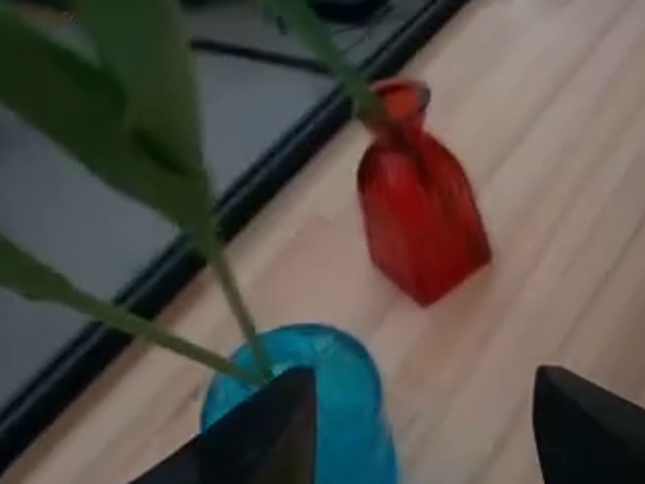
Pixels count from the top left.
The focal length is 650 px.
On a centred gripper, which side is a bumper pad against the red vase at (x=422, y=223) least needed, left or right?
Answer:
left
Which half of the photo should I crop off to keep the red vase, right or left?
Answer:
left
